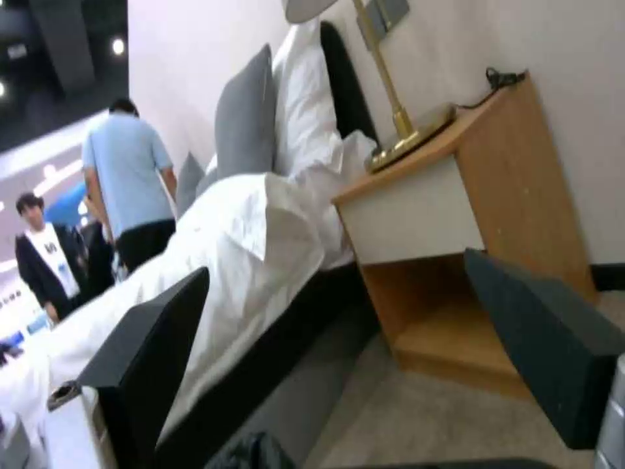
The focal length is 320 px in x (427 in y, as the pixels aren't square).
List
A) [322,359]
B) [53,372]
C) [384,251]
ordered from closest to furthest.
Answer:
[53,372] < [384,251] < [322,359]

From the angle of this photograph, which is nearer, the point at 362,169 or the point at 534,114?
the point at 534,114

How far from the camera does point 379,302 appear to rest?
903 millimetres

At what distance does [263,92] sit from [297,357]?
24.32 inches

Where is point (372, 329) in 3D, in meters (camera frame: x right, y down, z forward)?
(0.224, 0.273, 1.189)

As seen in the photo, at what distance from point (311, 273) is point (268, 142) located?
1.249 feet

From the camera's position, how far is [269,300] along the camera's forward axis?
2.536 feet

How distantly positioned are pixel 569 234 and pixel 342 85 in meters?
0.697

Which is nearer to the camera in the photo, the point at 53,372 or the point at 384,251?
the point at 53,372

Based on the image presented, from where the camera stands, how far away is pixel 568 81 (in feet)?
2.153

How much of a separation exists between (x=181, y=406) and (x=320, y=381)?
1.374 ft

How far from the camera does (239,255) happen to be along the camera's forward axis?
74.8cm

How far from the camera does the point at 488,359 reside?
68.5 centimetres

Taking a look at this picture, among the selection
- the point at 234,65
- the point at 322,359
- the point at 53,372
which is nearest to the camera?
the point at 53,372

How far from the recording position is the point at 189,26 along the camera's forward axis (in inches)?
65.36

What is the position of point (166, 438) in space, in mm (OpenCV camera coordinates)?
(-314, 336, 692)

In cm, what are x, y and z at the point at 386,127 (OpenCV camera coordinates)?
(24.4, -25.6, 105.7)

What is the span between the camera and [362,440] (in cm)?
81.0

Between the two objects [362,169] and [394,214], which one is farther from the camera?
[362,169]

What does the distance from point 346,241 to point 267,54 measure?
0.515 metres

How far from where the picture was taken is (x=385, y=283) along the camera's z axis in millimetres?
916

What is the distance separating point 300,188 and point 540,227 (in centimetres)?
52.5

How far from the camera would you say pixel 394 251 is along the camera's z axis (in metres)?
0.748
